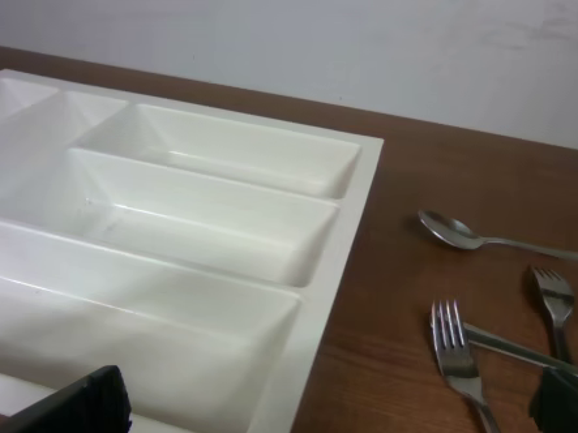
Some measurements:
does the gripper need to shift left to line up with the silver utensil at (454, 352)

No.

How far ahead of the fingertips, along the approach axis, is the silver utensil at (454, 352)?

About 157 mm.

The spoon at (448, 228): nearer than 200 mm to the end effector's fingertips?

No.

